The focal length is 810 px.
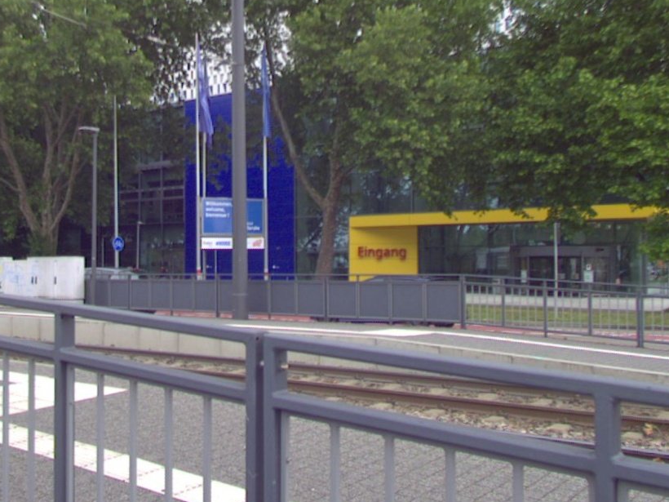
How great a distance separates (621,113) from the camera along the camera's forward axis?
3037cm

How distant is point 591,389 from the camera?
10.9m

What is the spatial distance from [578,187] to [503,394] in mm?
23359

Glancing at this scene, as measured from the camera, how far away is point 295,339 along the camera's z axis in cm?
1315

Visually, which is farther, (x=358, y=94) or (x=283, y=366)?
(x=358, y=94)

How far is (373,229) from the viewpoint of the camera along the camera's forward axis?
5826 centimetres

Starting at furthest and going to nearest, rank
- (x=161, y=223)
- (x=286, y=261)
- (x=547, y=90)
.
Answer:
1. (x=161, y=223)
2. (x=286, y=261)
3. (x=547, y=90)

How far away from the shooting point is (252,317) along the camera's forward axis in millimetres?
17470

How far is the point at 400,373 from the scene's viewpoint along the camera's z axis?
40.1 ft

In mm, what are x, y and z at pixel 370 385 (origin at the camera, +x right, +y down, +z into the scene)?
(455, 1770, 11309)

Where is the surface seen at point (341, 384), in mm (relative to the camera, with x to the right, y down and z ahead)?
(61, 1813, 11572)

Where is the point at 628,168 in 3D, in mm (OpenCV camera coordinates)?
(10450, -2923, 32100)

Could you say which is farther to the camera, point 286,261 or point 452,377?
point 286,261

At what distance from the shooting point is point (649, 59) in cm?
3223

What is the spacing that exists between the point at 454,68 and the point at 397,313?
1957cm

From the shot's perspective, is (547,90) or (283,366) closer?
(283,366)

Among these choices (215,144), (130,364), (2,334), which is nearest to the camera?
(130,364)

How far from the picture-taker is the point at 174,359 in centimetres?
1335

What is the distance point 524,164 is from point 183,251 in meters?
50.0

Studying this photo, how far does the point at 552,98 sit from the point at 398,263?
27.3 meters

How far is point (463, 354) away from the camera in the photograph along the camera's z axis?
11.7 meters

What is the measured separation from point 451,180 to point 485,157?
5.58 ft

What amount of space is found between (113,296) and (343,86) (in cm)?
1666
